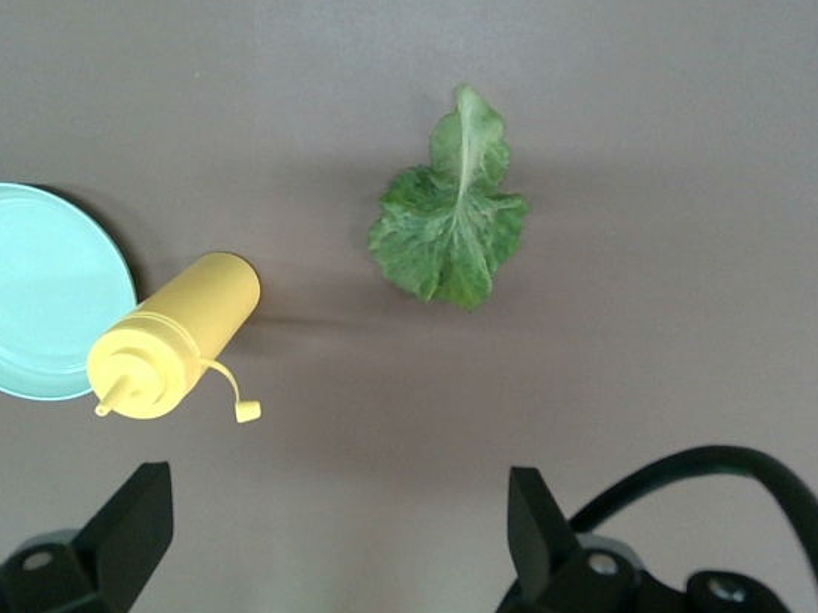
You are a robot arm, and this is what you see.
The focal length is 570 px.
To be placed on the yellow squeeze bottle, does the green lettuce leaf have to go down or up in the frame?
Down.
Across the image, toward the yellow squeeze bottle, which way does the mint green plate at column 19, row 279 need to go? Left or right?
Right.
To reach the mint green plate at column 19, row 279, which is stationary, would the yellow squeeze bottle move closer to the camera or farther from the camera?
Farther.
